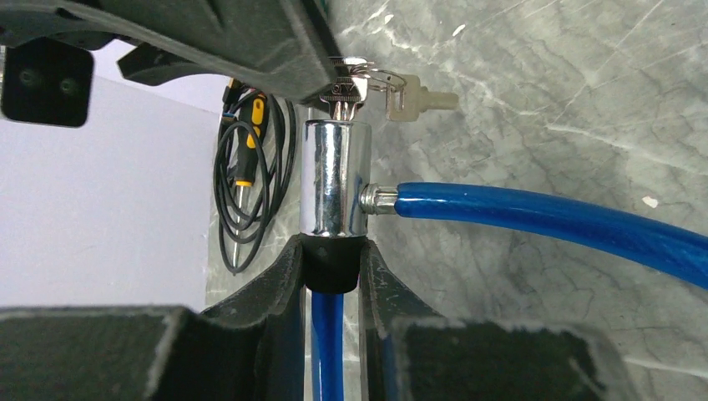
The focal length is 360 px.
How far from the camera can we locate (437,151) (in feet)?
0.626

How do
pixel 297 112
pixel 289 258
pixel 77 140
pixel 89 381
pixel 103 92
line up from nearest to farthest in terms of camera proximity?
pixel 89 381 → pixel 289 258 → pixel 297 112 → pixel 77 140 → pixel 103 92

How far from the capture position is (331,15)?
32.9cm

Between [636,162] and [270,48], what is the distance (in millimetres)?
124

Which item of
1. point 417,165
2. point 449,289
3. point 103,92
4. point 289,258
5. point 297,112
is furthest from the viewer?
point 103,92

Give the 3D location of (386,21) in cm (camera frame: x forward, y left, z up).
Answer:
(25.3, -2.4, 12.8)

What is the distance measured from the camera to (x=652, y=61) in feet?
0.393

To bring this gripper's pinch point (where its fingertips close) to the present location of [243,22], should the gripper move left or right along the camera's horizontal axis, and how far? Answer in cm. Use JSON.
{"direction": "left", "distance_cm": 2.7}

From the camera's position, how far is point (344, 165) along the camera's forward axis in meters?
0.119

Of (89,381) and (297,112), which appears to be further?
(297,112)

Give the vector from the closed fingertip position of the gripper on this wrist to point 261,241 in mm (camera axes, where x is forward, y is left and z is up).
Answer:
(187, 79, -18)

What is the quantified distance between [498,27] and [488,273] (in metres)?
0.118

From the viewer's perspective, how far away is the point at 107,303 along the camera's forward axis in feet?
1.337

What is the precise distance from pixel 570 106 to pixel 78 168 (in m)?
0.544

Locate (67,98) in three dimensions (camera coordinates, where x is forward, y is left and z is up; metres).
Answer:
(0.183, 0.147, 0.054)

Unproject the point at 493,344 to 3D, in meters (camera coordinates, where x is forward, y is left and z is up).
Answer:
(0.032, -0.013, -0.013)

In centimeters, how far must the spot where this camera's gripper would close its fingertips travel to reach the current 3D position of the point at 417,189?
4.6

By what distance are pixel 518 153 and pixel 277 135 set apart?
221 millimetres

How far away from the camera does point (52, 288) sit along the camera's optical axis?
1.266ft

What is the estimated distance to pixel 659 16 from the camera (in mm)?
121

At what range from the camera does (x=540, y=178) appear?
143 mm

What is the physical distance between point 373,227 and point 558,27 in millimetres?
135

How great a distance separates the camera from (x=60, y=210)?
42.6 centimetres

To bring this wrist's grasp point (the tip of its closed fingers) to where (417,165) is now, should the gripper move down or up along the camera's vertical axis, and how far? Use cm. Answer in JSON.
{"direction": "up", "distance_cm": 3.8}

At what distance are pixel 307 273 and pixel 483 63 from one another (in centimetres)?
14.0

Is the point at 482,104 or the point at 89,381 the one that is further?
the point at 482,104

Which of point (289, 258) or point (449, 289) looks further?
point (449, 289)
